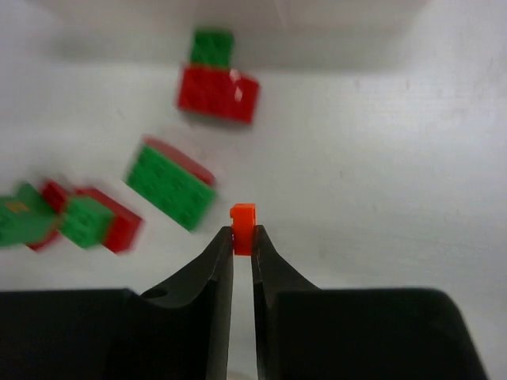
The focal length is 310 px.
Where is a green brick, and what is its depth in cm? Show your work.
Location: (173, 190)
Edges: (134, 164), (204, 212)
Span in the image = √((204 - 134)² + (212 - 164)²) = 85 px
Real span ≈ 6.0 cm
Distance from the camera = focal length · real span / span in the image = 310 · 6.0 / 85 = 21.9 cm
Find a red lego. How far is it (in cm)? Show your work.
Location: (224, 94)
Edges: (181, 84), (256, 99)
Span in the image = √((256 - 181)² + (99 - 84)²) = 76 px
Real span ≈ 5.6 cm
Distance from the camera = focal length · real span / span in the image = 310 · 5.6 / 76 = 22.8 cm
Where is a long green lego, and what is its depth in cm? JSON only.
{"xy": [27, 218], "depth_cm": 24.9}
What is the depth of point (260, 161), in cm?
24.1
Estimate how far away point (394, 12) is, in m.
0.18
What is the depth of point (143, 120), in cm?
26.6
